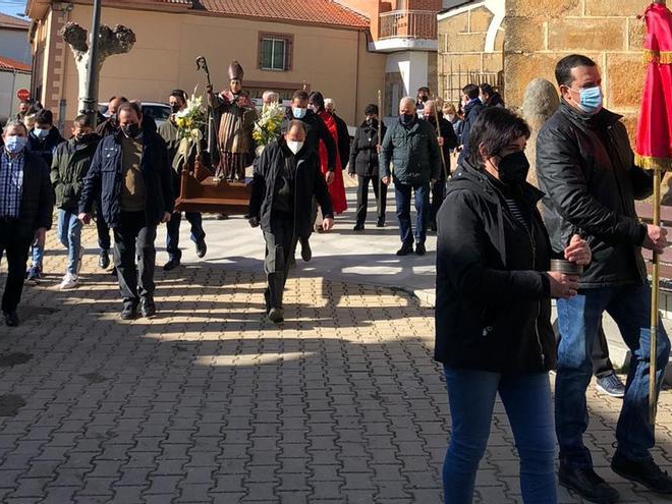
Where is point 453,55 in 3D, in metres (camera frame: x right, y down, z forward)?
(1.51, -2.52, 11.84)

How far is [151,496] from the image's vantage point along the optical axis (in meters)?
4.47

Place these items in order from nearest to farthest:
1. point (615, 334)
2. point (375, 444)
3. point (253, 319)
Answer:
point (375, 444)
point (615, 334)
point (253, 319)

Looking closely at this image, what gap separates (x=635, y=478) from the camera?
176 inches

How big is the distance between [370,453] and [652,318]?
1689 millimetres

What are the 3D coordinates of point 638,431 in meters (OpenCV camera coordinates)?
(1.46, 0.87, 4.45)

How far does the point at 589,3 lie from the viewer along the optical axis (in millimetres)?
8627

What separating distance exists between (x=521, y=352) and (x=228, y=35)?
3601cm

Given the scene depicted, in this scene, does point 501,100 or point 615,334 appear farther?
point 501,100

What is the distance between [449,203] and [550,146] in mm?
1006

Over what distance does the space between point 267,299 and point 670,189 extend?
13.0 feet

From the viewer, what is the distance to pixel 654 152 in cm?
473

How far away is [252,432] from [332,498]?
1139 mm

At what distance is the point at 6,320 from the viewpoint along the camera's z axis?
328 inches

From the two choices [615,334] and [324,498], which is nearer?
[324,498]

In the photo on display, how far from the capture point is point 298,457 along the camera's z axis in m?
5.01

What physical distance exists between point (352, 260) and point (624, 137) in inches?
270

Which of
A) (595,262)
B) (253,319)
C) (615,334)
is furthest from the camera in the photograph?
(253,319)

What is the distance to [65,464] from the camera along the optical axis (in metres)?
4.92

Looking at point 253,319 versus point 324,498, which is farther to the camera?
point 253,319

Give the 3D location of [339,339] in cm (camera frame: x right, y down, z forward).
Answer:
(3, 75, 790)

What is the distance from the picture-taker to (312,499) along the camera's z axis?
14.5 ft

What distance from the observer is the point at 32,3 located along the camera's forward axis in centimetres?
3896
